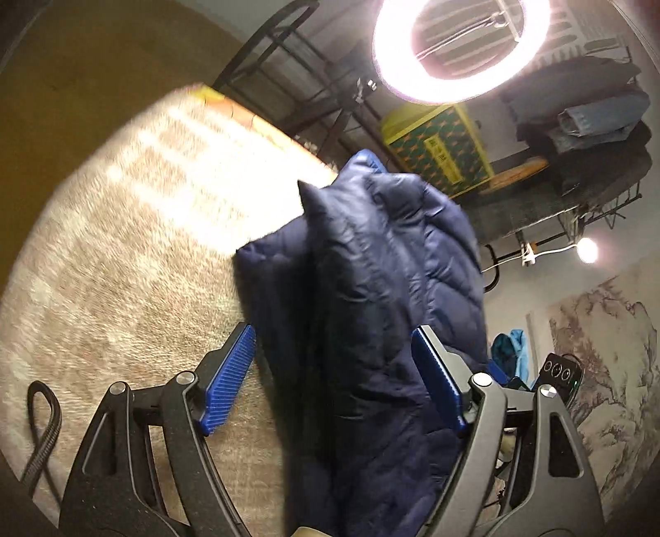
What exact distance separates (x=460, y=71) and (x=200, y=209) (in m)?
0.366

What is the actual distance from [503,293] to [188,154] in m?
1.817

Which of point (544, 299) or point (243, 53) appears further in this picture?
point (544, 299)

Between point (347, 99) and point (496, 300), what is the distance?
5.437ft

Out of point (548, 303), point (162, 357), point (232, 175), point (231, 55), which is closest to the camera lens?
point (162, 357)

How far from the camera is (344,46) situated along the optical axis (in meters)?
0.570

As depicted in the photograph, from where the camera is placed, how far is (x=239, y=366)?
0.091 m

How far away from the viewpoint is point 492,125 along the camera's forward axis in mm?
756

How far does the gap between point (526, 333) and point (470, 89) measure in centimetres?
148.7

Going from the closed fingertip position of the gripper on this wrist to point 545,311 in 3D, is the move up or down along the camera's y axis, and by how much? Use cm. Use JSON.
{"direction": "down", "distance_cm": 26.7}

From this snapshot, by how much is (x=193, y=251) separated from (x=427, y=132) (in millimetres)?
752

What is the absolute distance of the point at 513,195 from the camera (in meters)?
0.705

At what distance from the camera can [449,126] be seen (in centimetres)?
62.2

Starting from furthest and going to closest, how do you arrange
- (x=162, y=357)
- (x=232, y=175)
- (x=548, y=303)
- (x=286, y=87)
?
(x=548, y=303) → (x=286, y=87) → (x=232, y=175) → (x=162, y=357)

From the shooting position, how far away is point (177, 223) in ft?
0.371

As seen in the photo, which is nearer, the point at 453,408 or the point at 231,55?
the point at 453,408

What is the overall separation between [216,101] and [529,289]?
180.8 centimetres

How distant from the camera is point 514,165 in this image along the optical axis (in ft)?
2.351

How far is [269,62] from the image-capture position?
2.428 feet

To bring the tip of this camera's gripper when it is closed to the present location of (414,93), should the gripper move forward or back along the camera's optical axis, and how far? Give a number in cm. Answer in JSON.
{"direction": "forward", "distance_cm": 13.7}

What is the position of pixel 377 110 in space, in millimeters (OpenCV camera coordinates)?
(167, -546, 791)

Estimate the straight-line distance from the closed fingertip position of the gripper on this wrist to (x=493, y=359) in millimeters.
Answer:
680

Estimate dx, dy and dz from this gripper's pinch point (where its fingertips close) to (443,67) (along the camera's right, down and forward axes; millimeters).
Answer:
(149, -291, 107)

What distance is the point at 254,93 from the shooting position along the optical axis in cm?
68.2

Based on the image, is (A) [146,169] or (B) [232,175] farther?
(B) [232,175]

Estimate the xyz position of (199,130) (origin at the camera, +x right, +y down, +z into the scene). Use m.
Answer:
(-0.090, -0.090, 0.141)

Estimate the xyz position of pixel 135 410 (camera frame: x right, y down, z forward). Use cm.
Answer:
(-6.2, 4.8, 5.3)
